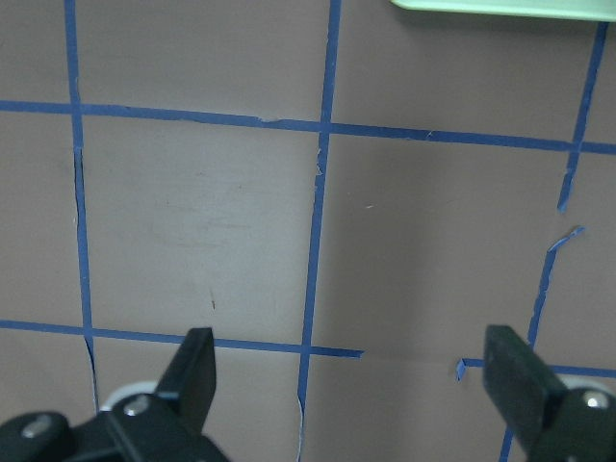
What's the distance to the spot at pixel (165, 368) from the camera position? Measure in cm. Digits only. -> 49.7
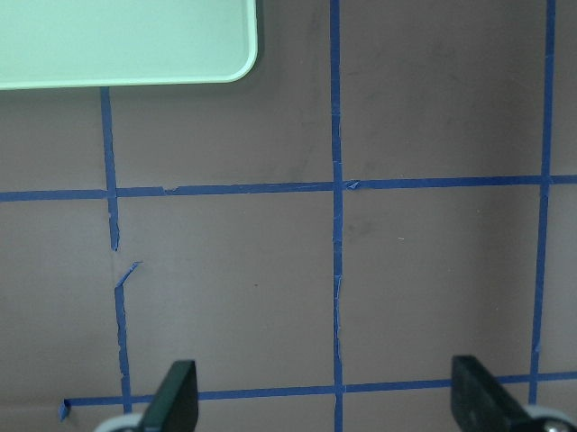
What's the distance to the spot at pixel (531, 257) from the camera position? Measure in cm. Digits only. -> 48.4
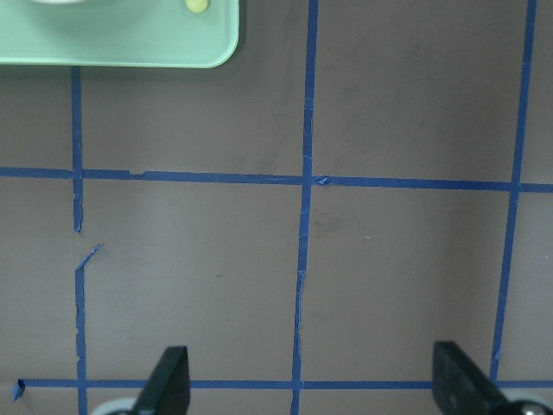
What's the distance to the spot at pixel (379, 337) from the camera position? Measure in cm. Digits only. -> 46.7
